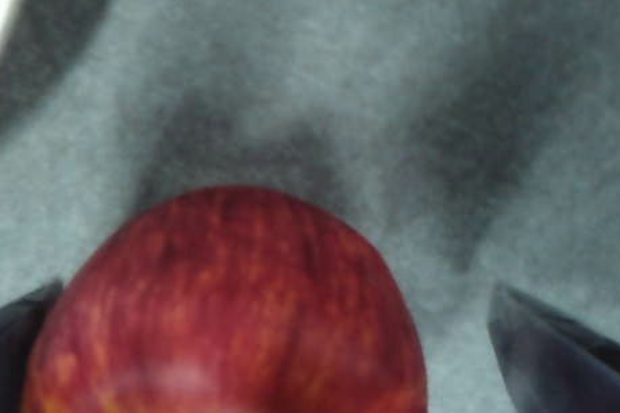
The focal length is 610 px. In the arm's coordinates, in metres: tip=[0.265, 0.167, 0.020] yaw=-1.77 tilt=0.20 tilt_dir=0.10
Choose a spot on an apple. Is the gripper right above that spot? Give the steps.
Apple: at (228, 344)
Spot straight below the gripper: (280, 297)
Error right in the image ≈ -0.005 m
Error up in the image ≈ 0.013 m (as if seen from straight overhead; perspective puts the point's pixel below the landing spot)
Image right, in the arm's axes = (cos(yaw), sin(yaw)) = (cos(-1.77), sin(-1.77)) = (-0.198, -0.980)
Image up, in the arm's axes = (-sin(yaw), cos(yaw)) = (0.980, -0.198)
Move = error right · image right + error up · image up = -0.005 · (-0.198, -0.980) + 0.013 · (0.980, -0.198) = (0.014, 0.002) m
Target = tip + move = (0.265, 0.167) + (0.014, 0.002) = (0.279, 0.169) m
Distance to move = √(0.014² + 0.002²) = 0.014 m
Lined up (within 0.02 m)? 0.014 < 0.02, so yes
